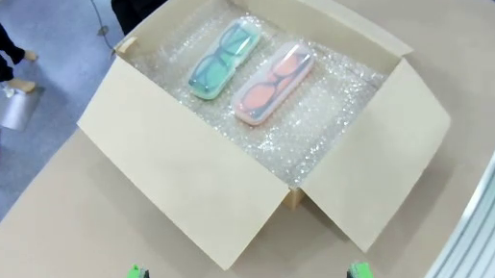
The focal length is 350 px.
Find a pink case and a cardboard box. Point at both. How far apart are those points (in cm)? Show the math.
Pink case: pixel (278, 77), depth ≈ 54.0 cm
Cardboard box: pixel (216, 192), depth ≈ 43.2 cm
Difference in the image plane ≈ 20.1 cm
Depth difference = 54.0 - 43.2 = 10.8 cm
Straight-line distance = sqrt(difference in the image plane^2 + depth difference^2) = sqrt(20.1^2 + 10.8^2) = 22.8 cm
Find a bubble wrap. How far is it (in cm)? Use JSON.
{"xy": [308, 124], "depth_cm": 52.3}
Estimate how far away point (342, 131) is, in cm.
50.8
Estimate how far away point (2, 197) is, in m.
1.625
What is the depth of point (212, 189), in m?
0.434
